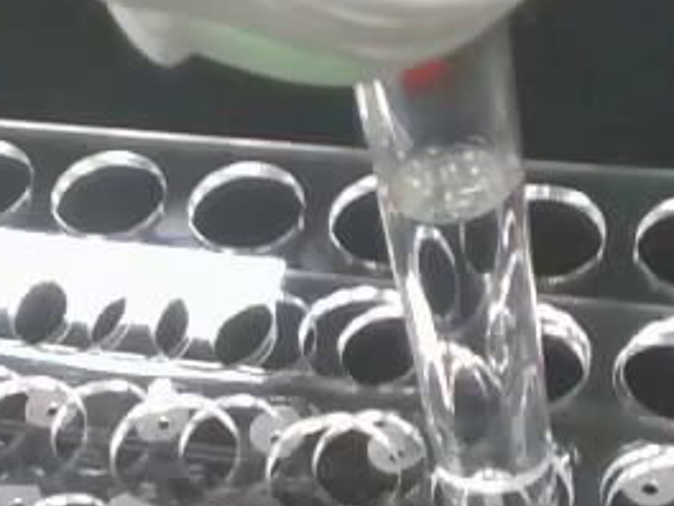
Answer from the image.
Point to the test tube, then give the depth in centimeters. column 473, row 333, 20 cm
Pixel column 348, row 295 nearer to the lens than pixel column 26, row 3? Answer yes or no. yes
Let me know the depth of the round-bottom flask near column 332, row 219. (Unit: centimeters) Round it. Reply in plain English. I can't spot any round-bottom flask.
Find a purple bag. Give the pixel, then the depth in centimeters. The camera can't see the purple bag from here.
